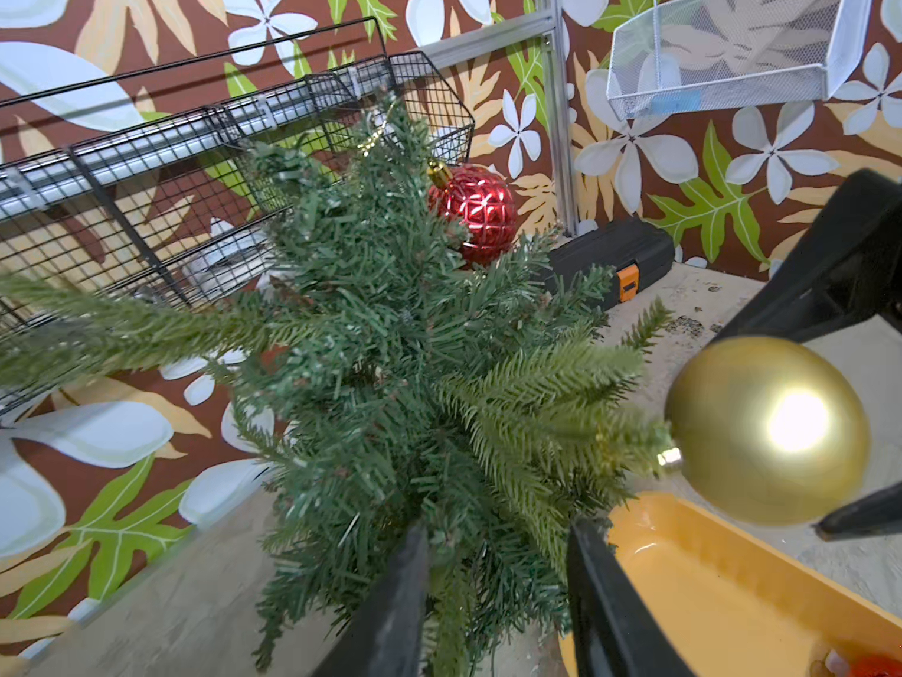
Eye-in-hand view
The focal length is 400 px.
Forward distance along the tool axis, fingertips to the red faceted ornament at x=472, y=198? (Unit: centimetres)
around 14.6 cm
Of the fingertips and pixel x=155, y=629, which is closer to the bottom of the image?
pixel x=155, y=629
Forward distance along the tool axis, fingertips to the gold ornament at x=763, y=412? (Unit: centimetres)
around 3.0 cm
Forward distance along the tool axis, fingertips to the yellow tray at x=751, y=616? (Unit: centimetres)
around 12.7 cm
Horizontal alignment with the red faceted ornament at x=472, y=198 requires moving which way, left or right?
left
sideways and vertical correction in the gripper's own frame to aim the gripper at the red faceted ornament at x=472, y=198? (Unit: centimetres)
left: 1.4 cm, up: 4.8 cm
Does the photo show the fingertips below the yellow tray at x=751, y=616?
no
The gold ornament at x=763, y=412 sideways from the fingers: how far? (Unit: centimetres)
right: 7.8 cm
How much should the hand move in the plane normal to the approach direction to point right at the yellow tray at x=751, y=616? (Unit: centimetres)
right: 21.0 cm, down: 26.7 cm
